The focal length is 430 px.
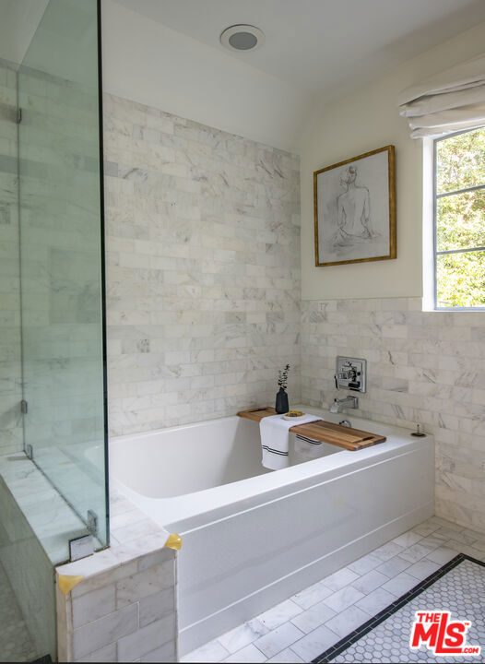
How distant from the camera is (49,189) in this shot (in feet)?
5.55

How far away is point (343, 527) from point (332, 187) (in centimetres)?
235

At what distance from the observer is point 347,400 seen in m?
3.13

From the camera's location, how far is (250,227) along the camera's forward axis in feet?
10.8

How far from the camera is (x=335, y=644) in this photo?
1643 millimetres

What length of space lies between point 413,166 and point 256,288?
134cm

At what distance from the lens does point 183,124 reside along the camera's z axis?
289 cm

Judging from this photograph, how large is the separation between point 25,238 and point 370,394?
7.74 ft

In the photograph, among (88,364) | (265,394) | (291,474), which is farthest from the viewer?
(265,394)

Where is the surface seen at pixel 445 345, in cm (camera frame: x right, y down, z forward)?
(123, 8, 263)

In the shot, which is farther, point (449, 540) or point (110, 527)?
point (449, 540)

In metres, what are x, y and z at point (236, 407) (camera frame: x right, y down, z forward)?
(-0.04, 0.56, 3.23)

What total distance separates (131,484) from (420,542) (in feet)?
5.60

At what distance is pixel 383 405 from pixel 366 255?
105 centimetres

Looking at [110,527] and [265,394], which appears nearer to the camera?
[110,527]

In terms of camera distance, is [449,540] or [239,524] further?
[449,540]

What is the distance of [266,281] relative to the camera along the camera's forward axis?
11.1ft

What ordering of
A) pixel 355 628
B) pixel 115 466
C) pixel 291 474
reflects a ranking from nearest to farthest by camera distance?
1. pixel 355 628
2. pixel 291 474
3. pixel 115 466

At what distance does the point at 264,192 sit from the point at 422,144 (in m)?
1.15

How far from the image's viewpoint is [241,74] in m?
2.81

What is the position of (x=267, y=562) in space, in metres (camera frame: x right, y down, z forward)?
(0.11, 1.01, 1.91)

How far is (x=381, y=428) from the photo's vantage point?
2.88 meters

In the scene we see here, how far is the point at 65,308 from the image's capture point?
59.6 inches
